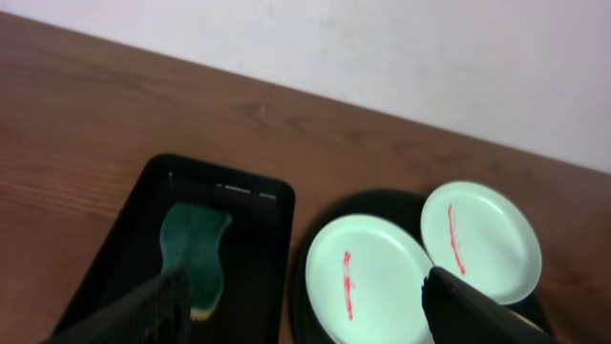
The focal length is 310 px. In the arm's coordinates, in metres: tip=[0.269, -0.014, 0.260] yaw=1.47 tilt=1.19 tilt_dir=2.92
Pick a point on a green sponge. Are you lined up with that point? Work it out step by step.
Green sponge: pixel (194, 225)
Where the gripper would land if lowered vertically: below the image
Gap right in the image ≈ -0.061 m
Gap up in the image ≈ 0.150 m
Image right, in the arm's axes = (cos(yaw), sin(yaw)) = (cos(1.47), sin(1.47)) = (0.101, 0.995)
Image up, in the arm's axes = (-sin(yaw), cos(yaw)) = (-0.995, 0.101)
Move = gap right · image right + gap up · image up = -0.061 · (0.101, 0.995) + 0.150 · (-0.995, 0.101) = (-0.155, -0.046) m
Target = tip + move = (0.269, -0.014) + (-0.155, -0.046) = (0.114, -0.060) m
Length of the move = √((-0.155)² + (-0.046)²) = 0.162 m
Lined up (within 0.02 m)? 0.162 ≥ 0.02, so no
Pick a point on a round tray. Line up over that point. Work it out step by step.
Round tray: pixel (391, 204)
Where the gripper would land if lowered vertically: below the image
Gap right in the image ≈ 0.217 m
Gap up in the image ≈ 0.247 m
Image right, in the arm's axes = (cos(yaw), sin(yaw)) = (cos(1.47), sin(1.47)) = (0.101, 0.995)
Image up, in the arm's axes = (-sin(yaw), cos(yaw)) = (-0.995, 0.101)
Move = gap right · image right + gap up · image up = 0.217 · (0.101, 0.995) + 0.247 · (-0.995, 0.101) = (-0.224, 0.241) m
Target = tip + move = (0.269, -0.014) + (-0.224, 0.241) = (0.045, 0.227) m
Length of the move = √((-0.224)² + 0.241²) = 0.329 m
Lined up before moving (within 0.02 m)? 0.329 ≥ 0.02, so no
